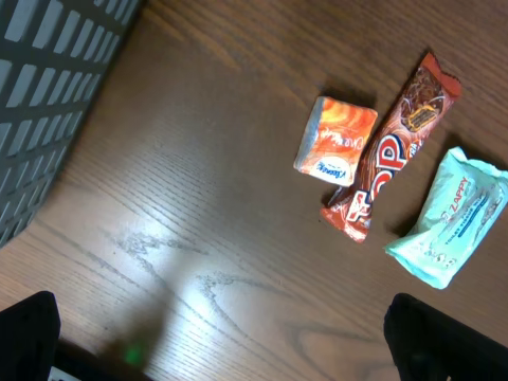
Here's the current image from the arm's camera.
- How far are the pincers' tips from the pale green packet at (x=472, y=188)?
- Roughly 31.5 centimetres
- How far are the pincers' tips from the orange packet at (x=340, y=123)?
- Roughly 25.8 centimetres
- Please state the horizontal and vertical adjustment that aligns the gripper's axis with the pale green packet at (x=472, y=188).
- 22.9 centimetres to the right and 6.2 centimetres down
